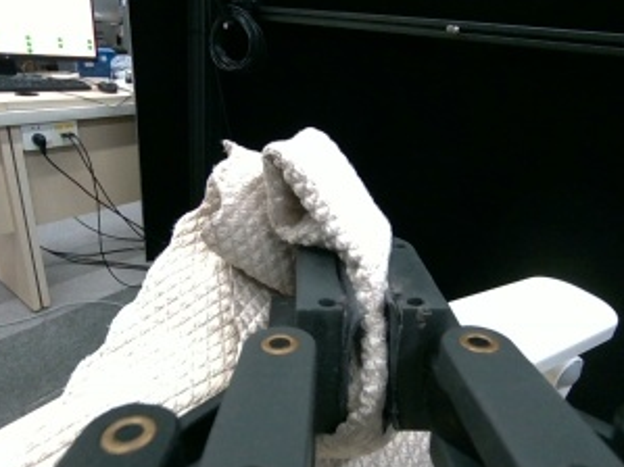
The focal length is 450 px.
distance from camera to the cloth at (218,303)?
5.2 inches
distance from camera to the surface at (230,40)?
51.5 inches
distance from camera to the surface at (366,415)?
3.3 inches
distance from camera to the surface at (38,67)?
69.2 inches
